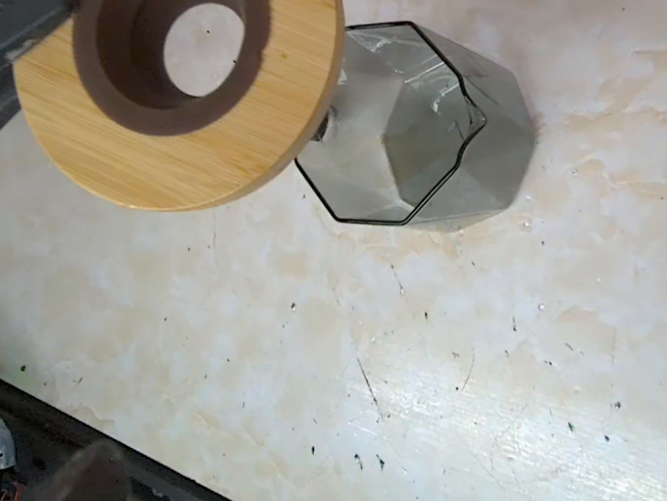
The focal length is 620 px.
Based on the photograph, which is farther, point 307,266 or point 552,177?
point 307,266

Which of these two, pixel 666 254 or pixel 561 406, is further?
pixel 561 406

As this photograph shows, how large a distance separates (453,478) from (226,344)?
6.49 inches

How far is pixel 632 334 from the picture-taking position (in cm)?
29.2

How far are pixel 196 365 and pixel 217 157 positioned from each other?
0.282 m

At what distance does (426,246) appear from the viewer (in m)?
0.349

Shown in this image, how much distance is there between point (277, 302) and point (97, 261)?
16.3 cm

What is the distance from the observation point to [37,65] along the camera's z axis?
194mm

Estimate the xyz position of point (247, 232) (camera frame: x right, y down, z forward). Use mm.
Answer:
(-53, -14, 418)

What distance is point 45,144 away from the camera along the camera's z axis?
19.5 cm

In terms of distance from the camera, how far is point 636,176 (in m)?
0.284

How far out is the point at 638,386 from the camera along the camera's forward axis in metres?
0.293

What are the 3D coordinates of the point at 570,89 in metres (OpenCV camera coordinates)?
(0.123, -0.077, 0.297)

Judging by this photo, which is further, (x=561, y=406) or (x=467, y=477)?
(x=467, y=477)

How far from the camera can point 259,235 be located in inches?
16.27

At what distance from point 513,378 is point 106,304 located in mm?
303

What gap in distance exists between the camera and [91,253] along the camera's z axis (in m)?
0.497

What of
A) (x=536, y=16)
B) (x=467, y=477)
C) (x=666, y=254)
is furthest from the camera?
(x=467, y=477)

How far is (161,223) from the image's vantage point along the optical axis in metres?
0.459

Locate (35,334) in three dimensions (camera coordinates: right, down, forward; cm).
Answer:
(-22.1, 5.3, 53.5)

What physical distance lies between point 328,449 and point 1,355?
1.004 ft

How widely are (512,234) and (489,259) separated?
18 mm

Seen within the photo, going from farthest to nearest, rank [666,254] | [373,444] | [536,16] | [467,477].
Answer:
[373,444] > [467,477] > [536,16] > [666,254]
